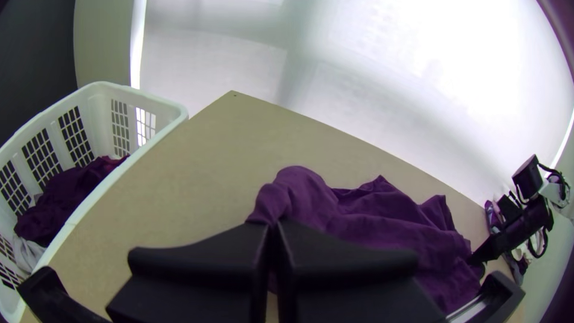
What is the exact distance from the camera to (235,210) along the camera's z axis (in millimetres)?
244

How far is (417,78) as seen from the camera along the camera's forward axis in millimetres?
441

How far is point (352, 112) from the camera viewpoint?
21.69 inches

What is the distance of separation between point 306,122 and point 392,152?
12.06 inches

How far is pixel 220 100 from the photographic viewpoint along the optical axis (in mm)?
442

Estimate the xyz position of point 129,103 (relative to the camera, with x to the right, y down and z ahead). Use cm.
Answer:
(-40.2, -15.4, 40.6)

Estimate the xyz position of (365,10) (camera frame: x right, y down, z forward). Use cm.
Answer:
(19.6, -36.2, 37.7)

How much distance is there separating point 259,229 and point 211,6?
0.59 meters

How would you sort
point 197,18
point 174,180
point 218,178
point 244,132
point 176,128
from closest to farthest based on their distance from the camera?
1. point 174,180
2. point 218,178
3. point 176,128
4. point 244,132
5. point 197,18

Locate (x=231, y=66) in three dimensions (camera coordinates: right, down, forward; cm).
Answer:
(-15.1, -26.8, 52.6)

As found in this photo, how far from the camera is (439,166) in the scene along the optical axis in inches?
22.07

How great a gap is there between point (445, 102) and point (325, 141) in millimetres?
397

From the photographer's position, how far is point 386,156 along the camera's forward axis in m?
0.47

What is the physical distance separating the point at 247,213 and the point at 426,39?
1.864ft

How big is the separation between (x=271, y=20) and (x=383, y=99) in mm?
359

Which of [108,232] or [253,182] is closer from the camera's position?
[108,232]

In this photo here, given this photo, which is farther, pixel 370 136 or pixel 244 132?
pixel 370 136

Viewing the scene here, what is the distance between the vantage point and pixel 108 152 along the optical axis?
489 millimetres

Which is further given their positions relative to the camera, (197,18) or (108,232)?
(197,18)

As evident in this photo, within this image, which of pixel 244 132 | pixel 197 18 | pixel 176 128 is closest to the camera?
pixel 176 128

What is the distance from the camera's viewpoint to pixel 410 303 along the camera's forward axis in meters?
0.03

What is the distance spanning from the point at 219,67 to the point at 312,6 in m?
0.31

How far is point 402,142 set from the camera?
0.56 meters
